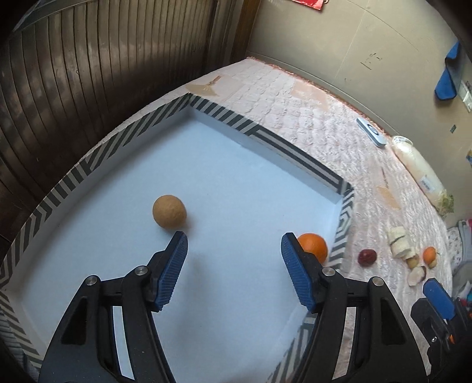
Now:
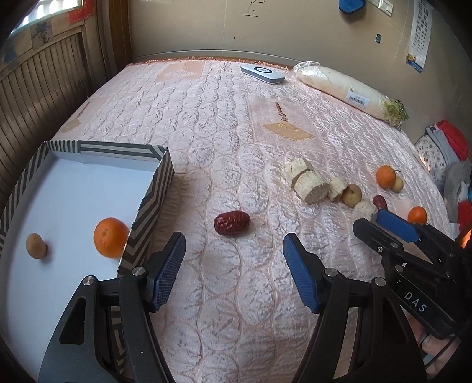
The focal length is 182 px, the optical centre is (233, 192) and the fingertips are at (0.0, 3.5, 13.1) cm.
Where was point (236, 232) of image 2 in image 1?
[368, 264]
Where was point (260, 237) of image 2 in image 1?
[374, 271]
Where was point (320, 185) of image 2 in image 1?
[408, 248]
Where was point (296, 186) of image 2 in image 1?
[395, 244]
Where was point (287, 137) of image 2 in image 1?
[388, 202]
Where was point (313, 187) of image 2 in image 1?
[405, 249]
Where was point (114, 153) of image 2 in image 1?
[300, 163]
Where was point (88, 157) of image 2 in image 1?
[255, 145]
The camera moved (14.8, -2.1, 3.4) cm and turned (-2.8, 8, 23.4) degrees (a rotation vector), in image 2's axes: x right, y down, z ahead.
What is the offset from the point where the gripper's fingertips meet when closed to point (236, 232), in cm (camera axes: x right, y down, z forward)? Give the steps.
Match in image 1: (368, 264)
Lens distortion: too large to triangulate
Depth ≈ 14.2 cm
Right of the camera = (x - centre x) · depth / focal length = (236 - 233) · 14.2 / 182 = 0.2 cm
Down from the camera = (y - centre y) · depth / focal length = (232 - 192) · 14.2 / 182 = 3.1 cm
From the fingertips = (right, down, depth) - fingertips = (0.2, 3.1, 14.2) - (0.0, 3.5, 13.1) = (0.2, -0.4, 1.1) cm
Between the fingers? maybe
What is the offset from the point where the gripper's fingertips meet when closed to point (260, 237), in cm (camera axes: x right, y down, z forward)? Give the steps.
Match in image 1: (374, 271)
Lens distortion: too large to triangulate
Depth ≈ 14.9 cm
Right of the camera = (x - centre x) · depth / focal length = (260 - 233) · 14.9 / 182 = 2.2 cm
Down from the camera = (y - centre y) · depth / focal length = (237 - 192) · 14.9 / 182 = 3.7 cm
From the fingertips = (right, down, depth) - fingertips = (2.2, 3.7, 14.9) - (0.0, 3.5, 13.1) = (2.2, 0.2, 1.8) cm
Between the fingers? no
